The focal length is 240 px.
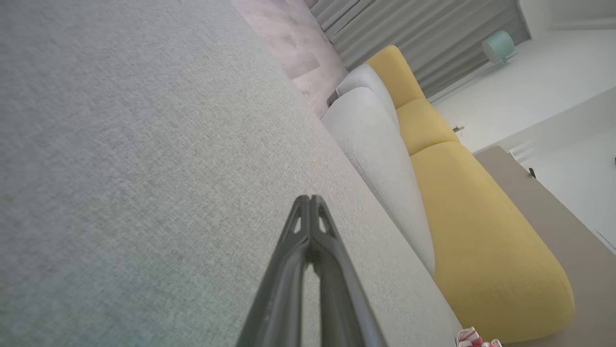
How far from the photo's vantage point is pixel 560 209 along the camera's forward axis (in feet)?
3.360

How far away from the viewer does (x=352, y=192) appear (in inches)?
13.25

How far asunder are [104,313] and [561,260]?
1.347 metres

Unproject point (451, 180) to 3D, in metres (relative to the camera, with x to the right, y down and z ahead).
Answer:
(0.721, -0.019, 1.173)

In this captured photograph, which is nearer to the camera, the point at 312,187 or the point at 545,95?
the point at 312,187

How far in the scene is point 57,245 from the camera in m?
0.092

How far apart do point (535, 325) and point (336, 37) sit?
3420 mm

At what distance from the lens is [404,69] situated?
2445mm

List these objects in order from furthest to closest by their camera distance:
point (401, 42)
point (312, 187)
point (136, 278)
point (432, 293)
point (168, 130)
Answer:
1. point (401, 42)
2. point (432, 293)
3. point (312, 187)
4. point (168, 130)
5. point (136, 278)

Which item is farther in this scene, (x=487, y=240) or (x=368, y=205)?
(x=487, y=240)

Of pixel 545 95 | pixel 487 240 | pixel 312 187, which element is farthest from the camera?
pixel 545 95

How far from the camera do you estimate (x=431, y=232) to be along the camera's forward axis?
973 mm

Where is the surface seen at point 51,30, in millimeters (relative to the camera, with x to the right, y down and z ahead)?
(-144, -87, 122)

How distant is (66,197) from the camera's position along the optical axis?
10.0 cm

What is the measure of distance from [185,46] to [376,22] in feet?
11.418

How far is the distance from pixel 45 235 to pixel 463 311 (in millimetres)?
963

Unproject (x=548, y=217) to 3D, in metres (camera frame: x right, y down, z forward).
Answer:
(1.101, 0.155, 1.029)

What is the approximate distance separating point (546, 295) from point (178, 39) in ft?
3.324

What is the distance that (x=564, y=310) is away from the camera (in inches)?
25.63

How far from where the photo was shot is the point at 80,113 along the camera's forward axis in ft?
0.385

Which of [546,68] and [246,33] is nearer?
[246,33]

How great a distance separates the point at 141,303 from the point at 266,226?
3.55 inches

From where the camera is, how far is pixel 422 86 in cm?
318.5
